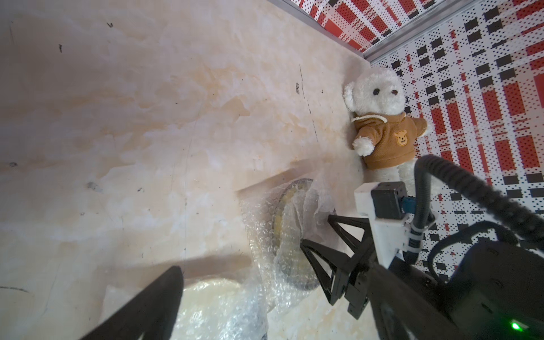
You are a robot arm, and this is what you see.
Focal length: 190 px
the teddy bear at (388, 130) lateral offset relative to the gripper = Right 248 mm.
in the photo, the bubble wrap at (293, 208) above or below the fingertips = Above.
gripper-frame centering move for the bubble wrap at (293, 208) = Right 30 mm, down 100 mm.
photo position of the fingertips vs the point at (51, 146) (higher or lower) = Lower.
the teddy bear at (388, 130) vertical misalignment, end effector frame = Down 31 mm.
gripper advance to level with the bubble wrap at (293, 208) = 179 mm.
